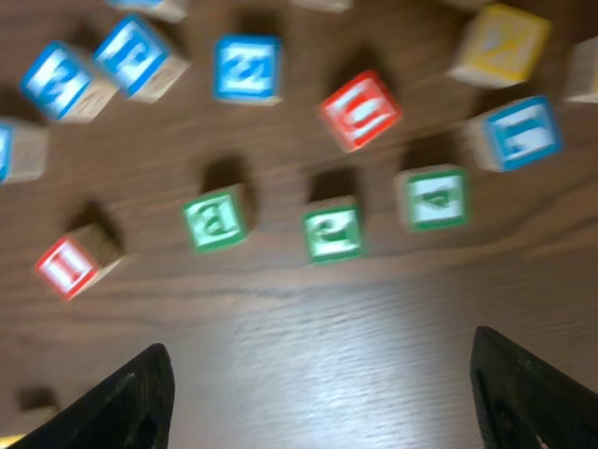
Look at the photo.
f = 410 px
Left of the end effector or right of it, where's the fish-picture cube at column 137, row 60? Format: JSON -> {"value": "left"}
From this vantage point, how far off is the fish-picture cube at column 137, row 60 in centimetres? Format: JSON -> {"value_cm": 21.1}
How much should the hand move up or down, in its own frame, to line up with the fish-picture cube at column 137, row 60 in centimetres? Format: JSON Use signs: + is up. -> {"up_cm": 6.1}
